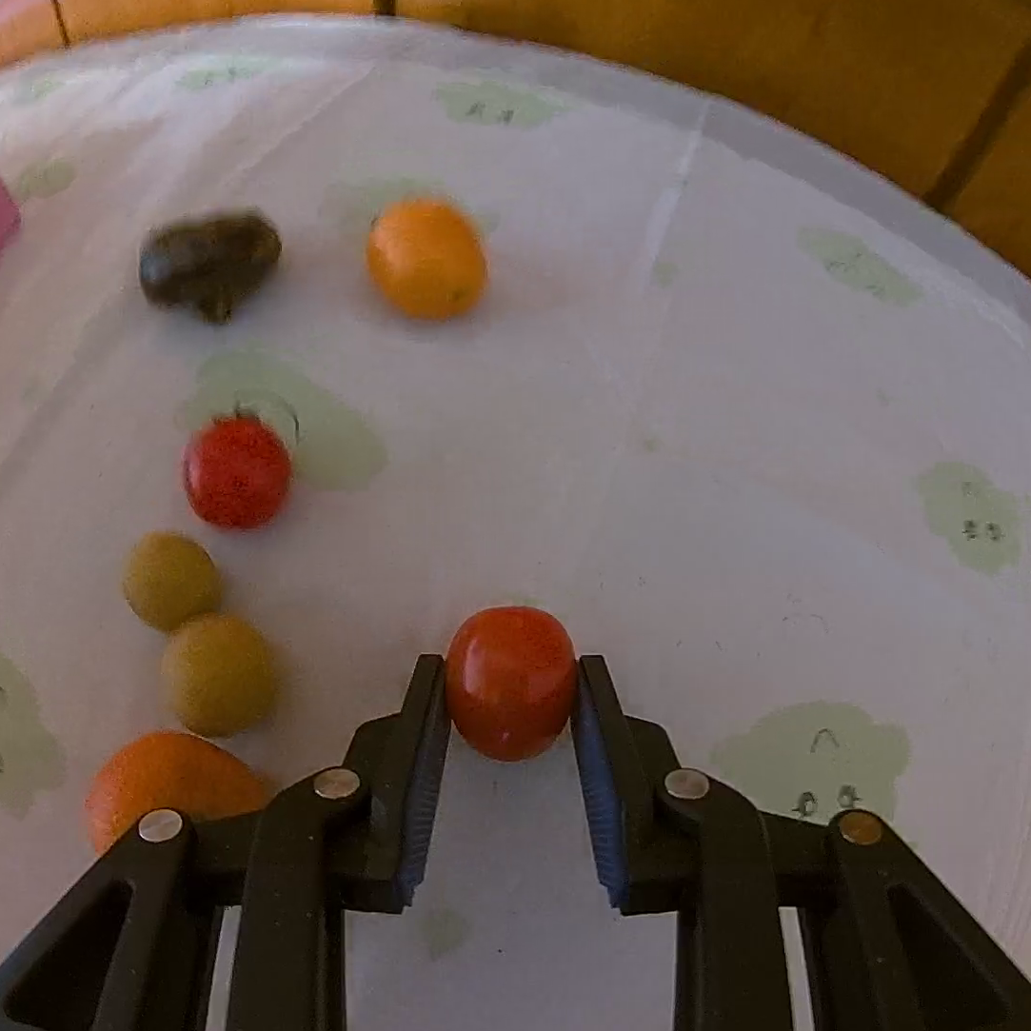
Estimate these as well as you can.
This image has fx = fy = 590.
To give the red tomato located at (508, 657) more sideways clearance from the tan round fruit located at (217, 661), which way should the red tomato located at (508, 657) be slid in the image, right or left? Answer: right
Mirror the photo across its vertical centre line. From the red tomato located at (508, 657), which way is the tan round fruit located at (217, 661) now, right or left? Answer: right
